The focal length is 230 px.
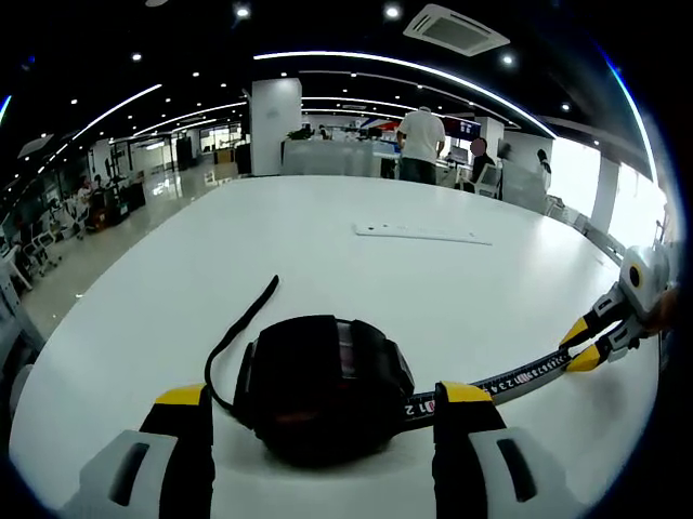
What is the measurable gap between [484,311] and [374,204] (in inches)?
14.85

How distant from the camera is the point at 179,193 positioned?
136.66 inches

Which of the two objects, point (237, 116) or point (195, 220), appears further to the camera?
point (237, 116)

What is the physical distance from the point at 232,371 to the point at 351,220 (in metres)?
0.349

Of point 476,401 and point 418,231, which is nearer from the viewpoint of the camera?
point 476,401

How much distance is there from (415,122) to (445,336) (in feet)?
10.040

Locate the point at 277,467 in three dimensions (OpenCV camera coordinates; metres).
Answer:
(-0.034, 0.119, 0.100)

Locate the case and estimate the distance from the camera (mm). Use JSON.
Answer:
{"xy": [325, 385], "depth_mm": 73}

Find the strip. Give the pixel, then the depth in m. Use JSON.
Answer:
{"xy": [422, 235], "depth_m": 0.392}

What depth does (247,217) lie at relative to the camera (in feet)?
1.417

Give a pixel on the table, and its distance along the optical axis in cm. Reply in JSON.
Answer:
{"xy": [422, 292], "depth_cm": 25.2}

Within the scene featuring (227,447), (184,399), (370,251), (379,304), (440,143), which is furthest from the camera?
(440,143)

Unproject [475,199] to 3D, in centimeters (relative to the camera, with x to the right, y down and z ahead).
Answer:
(57.4, -29.8, 75.3)

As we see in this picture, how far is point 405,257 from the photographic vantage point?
0.317 meters

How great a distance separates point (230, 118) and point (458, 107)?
618.6cm

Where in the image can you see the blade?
[519,378]

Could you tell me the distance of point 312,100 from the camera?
15.954ft

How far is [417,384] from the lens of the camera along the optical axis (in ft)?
0.507

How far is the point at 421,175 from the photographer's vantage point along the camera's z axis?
2.555 meters

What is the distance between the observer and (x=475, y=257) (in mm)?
335

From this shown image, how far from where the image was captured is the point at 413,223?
44.1cm
